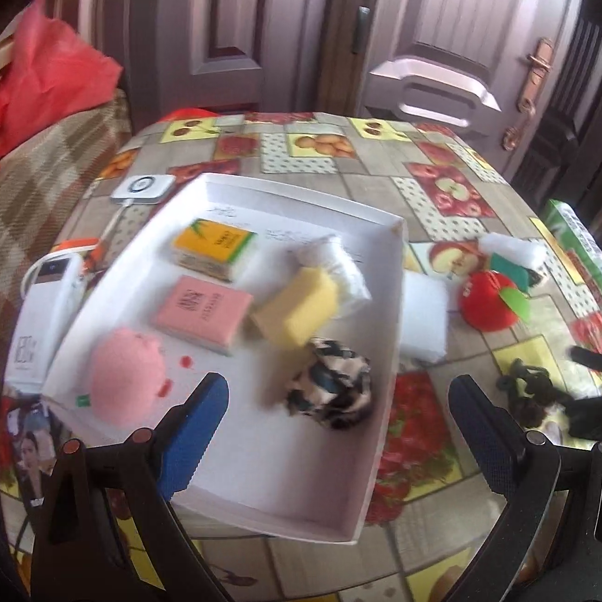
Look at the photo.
> Tell me if the black-and-white cloth at column 329, row 385 is wider than 7 centimeters.
A) Yes B) No
B)
> In this image, which is closer: the black-and-white cloth at column 329, row 385 or the dark scrunchie?
A) the dark scrunchie B) the black-and-white cloth
B)
> Which is nearer to the camera, would you say: the pink plush at column 125, row 378 or the red apple plush at column 490, row 301?
A) the pink plush B) the red apple plush
A)
> Which is farther out, the yellow tissue pack at column 215, row 244 or the green sponge at column 510, row 266?
A) the yellow tissue pack B) the green sponge
B)
> If you stretched a string from the fruit-print cloth at column 435, row 194 straight to the pink tissue pack at column 203, row 310, how long would it be?
A) 24.1 centimeters B) 63.8 centimeters C) 103.9 centimeters D) 39.2 centimeters
D)
